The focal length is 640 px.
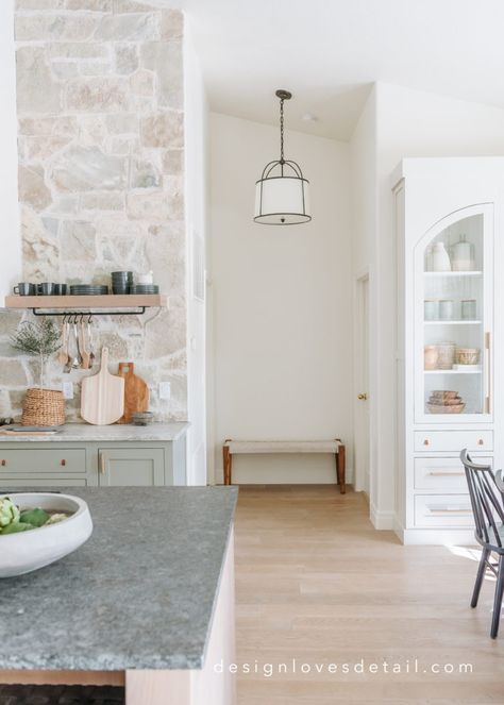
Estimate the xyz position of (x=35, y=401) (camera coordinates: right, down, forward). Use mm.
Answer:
(-1329, 300, 3961)

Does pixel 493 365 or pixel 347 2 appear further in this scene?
pixel 493 365

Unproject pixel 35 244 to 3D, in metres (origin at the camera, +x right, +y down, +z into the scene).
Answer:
(-1.39, -0.70, 4.14)

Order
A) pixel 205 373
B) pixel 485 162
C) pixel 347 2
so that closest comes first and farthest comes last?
1. pixel 347 2
2. pixel 485 162
3. pixel 205 373

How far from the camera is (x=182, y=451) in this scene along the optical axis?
3.90 meters

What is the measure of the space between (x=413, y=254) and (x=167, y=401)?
76.3 inches

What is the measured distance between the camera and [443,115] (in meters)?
4.75

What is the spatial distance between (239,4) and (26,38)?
138cm

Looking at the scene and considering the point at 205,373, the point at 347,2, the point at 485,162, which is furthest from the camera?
the point at 205,373

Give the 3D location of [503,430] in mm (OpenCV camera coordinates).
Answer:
(1717, 530, 4402)

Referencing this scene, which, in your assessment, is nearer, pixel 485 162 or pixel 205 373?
pixel 485 162

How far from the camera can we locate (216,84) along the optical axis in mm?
5301

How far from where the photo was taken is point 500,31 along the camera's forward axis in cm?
372

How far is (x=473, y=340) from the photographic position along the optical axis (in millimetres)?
4438

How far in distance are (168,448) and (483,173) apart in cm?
278

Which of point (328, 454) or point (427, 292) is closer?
point (427, 292)

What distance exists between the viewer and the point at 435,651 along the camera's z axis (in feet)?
9.62

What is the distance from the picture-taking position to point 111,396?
4105 mm

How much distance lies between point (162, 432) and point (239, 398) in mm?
2618

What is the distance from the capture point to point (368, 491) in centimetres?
581

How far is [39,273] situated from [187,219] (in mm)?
1012

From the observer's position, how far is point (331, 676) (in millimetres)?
2744

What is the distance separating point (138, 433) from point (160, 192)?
1.55 metres
